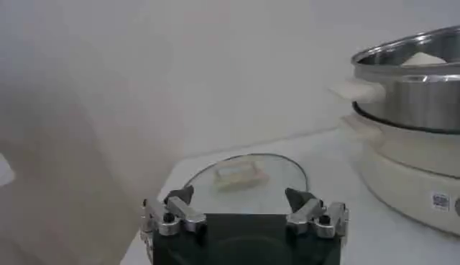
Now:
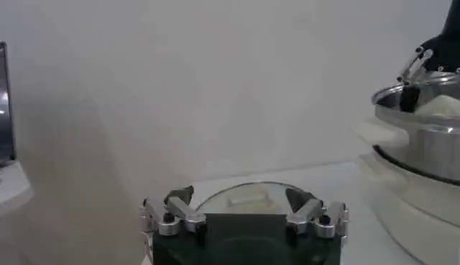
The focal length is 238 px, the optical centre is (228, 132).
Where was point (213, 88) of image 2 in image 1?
[195, 62]
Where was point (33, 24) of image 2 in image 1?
out of view
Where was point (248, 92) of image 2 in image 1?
[230, 64]
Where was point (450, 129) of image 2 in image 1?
[425, 77]
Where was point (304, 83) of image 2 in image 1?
[286, 52]
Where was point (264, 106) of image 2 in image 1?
[248, 78]
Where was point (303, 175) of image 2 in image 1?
[289, 144]
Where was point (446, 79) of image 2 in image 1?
[423, 38]
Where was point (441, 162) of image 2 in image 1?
[416, 112]
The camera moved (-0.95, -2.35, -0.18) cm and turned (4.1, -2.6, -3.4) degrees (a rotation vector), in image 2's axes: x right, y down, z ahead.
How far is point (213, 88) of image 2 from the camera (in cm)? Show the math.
In image 1: (195, 62)
Lens distortion: small
Without the rotation = (195, 62) rotated by (-4.1, 2.6, 3.4) degrees = (210, 79)
Shift in y = 79 - 88 = -9 px, too small to triangulate
Depth by eye ≈ 63.1 cm
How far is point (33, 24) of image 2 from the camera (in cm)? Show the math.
In image 1: out of view, so can't triangulate
Depth by eye ≈ 65.0 cm
